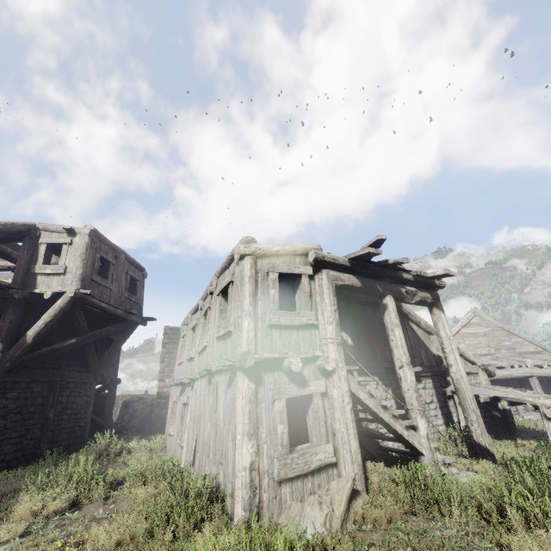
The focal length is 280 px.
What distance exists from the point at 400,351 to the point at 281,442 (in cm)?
409

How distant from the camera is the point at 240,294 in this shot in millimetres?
6230

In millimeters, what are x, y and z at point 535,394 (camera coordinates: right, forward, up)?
(9069, 9625, -4166)

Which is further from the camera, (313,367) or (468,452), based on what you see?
(468,452)

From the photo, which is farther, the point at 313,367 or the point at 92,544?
the point at 313,367

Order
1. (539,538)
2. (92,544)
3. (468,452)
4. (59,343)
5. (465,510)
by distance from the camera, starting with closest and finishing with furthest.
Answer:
(539,538)
(92,544)
(465,510)
(468,452)
(59,343)

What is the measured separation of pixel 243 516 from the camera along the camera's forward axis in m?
4.39

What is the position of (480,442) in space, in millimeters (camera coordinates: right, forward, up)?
(5569, 7473, -4519)

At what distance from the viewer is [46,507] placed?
5.31 m

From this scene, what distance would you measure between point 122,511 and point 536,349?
23858 mm

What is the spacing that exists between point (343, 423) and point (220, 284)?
445cm

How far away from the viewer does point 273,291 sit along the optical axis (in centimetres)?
653

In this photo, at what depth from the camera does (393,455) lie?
859cm

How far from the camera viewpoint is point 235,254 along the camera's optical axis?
681 centimetres

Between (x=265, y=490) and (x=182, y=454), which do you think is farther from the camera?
(x=182, y=454)

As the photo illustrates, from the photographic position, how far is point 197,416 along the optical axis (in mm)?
7633

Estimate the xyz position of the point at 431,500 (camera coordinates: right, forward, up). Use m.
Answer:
(2.70, 4.76, -3.89)

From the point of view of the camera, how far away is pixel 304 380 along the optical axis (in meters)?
6.06

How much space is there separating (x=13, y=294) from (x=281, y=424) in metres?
10.8

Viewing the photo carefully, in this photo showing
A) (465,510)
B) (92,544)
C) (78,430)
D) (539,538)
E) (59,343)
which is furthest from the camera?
(78,430)

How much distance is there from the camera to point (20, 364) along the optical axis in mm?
9734

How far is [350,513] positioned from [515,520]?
2.42 metres

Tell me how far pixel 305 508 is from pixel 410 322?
29.3ft
